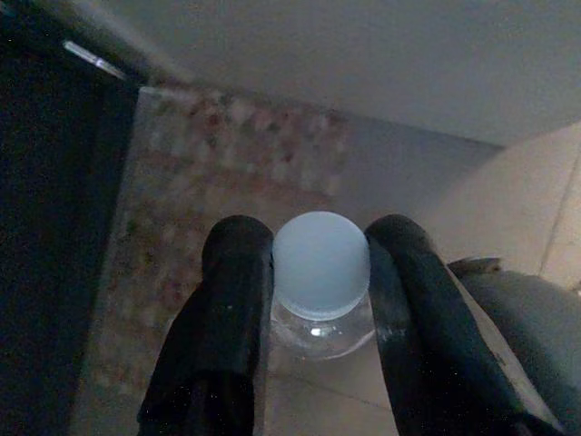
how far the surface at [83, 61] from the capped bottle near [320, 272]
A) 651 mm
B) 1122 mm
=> A
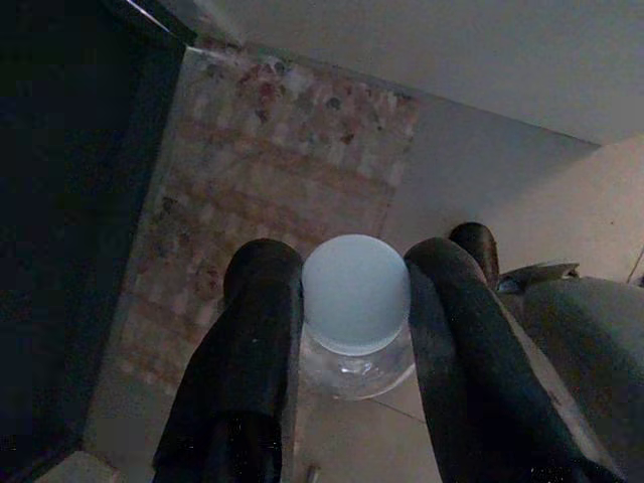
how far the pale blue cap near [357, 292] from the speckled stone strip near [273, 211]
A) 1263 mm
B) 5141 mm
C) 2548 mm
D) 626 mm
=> D
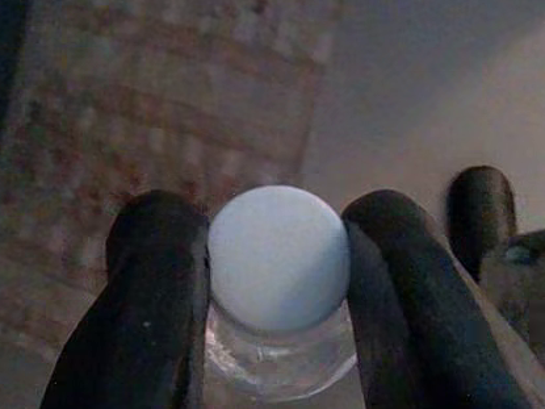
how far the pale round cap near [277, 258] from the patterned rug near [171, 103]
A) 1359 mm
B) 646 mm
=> B
